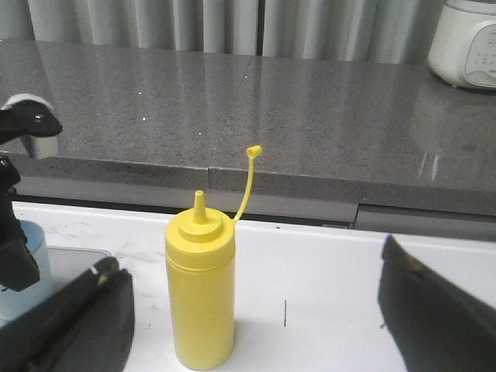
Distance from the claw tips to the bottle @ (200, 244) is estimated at 201 mm.
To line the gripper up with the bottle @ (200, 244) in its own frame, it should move 41 mm left and 90 mm down.
